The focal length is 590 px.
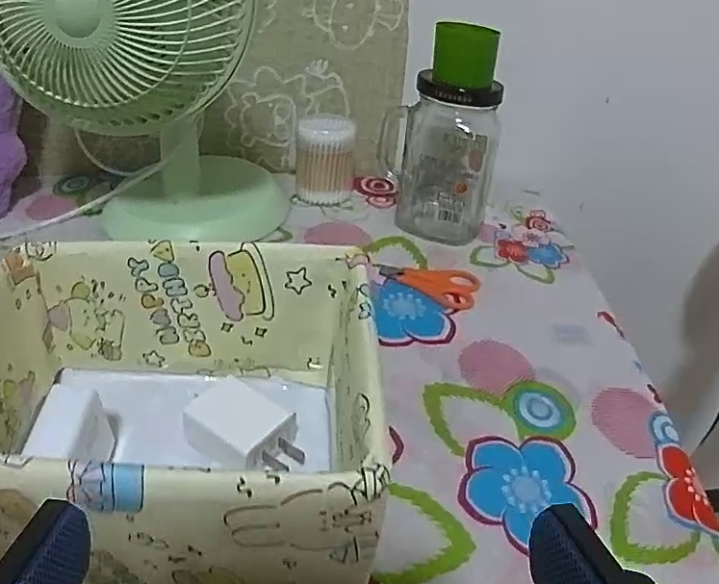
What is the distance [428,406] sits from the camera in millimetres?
356

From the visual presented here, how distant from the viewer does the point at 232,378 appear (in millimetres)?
312

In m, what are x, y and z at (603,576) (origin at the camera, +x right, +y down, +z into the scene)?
(0.041, 0.045, 0.082)

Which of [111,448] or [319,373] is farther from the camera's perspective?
[319,373]

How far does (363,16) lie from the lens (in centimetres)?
54.3

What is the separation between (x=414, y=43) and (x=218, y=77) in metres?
0.26

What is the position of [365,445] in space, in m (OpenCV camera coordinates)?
(0.002, 0.055, 0.208)

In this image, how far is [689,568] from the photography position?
0.873ft

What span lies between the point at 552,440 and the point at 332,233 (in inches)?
10.47

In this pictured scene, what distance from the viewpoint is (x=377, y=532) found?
0.21 metres

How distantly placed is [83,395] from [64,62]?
23.1cm

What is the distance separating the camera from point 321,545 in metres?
0.21

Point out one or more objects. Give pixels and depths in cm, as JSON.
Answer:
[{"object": "green desk fan", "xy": [121, 36], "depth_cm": 33.2}, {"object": "cotton-swab jar", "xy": [325, 161], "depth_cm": 54.0}, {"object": "yellow cartoon-print box", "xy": [160, 517], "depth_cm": 18.6}, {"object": "white block", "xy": [70, 425], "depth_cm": 25.0}, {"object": "white plug charger", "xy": [242, 427], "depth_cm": 28.6}]

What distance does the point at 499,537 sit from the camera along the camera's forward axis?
0.28 meters

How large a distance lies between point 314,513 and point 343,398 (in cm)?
8.1

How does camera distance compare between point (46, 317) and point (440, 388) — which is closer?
point (46, 317)

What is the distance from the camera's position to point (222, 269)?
0.31 meters

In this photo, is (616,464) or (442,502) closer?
(442,502)
